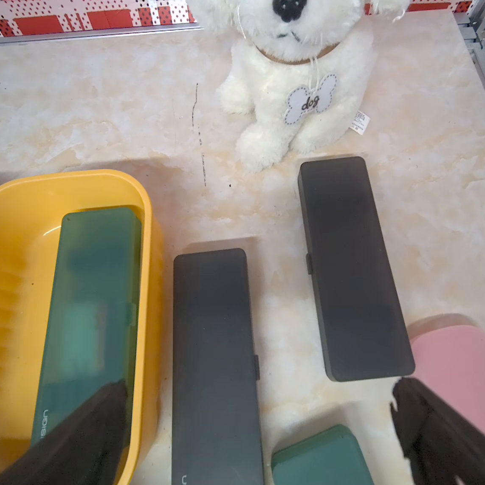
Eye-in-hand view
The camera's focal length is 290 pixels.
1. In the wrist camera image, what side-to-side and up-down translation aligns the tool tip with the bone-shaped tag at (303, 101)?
right by 3.8 cm, then up by 7.8 cm
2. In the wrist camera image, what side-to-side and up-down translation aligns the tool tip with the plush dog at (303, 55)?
right by 3.1 cm, then up by 10.7 cm
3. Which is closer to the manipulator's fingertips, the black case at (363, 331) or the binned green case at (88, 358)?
the black case
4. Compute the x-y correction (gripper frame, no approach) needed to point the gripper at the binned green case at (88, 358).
left by 14.2 cm, then down by 10.0 cm
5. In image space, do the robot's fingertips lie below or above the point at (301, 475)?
above
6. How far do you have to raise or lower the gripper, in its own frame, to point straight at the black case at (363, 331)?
down by 8.2 cm
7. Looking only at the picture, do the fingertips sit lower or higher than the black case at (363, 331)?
lower
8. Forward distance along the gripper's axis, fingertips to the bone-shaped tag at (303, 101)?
21.0 cm
